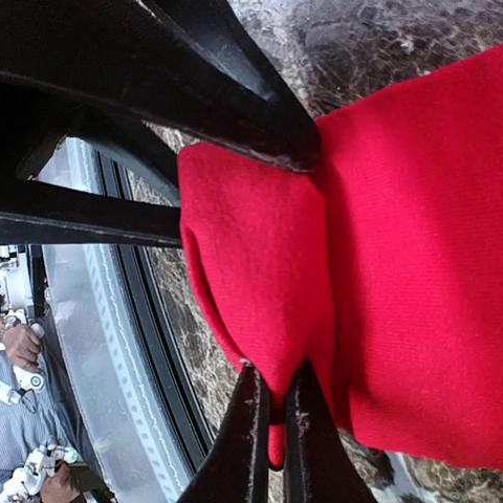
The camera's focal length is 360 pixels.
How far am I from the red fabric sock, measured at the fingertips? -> Roughly 44mm.
